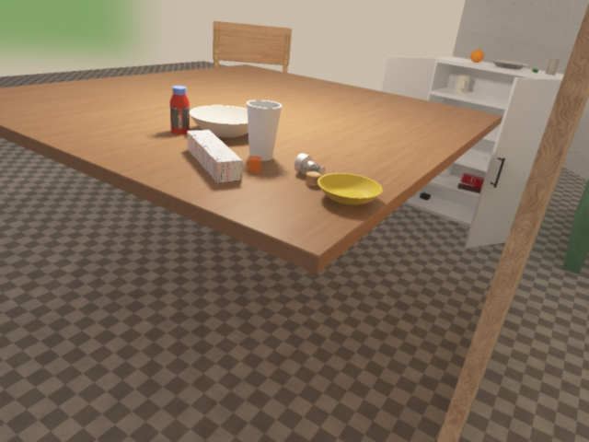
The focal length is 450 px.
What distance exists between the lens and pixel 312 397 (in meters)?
1.280

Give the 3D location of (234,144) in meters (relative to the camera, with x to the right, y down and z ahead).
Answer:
(-0.135, -0.173, 1.015)

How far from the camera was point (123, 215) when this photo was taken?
7.051ft

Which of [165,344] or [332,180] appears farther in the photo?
[165,344]

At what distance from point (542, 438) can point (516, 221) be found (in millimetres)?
1081

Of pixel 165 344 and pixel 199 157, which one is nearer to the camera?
pixel 199 157

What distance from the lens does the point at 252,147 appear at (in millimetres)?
924

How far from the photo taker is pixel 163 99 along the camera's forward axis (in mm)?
1331

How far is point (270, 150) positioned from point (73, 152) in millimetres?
382

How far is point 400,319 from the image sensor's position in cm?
163.8

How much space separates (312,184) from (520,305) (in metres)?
1.351

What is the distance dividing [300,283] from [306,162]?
0.985 metres

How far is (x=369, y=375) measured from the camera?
137.7cm

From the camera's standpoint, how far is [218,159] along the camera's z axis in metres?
0.796

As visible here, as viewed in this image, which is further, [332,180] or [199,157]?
[199,157]

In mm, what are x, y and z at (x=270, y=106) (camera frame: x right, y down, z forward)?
(-51, -237, 935)

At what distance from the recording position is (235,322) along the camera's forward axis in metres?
1.535
